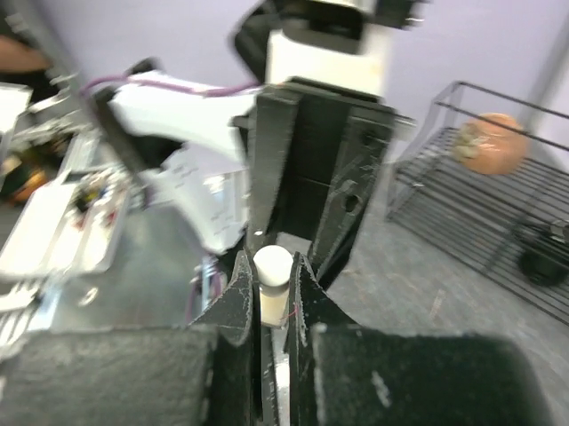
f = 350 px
the white cap distance from lens:
5.3 inches.
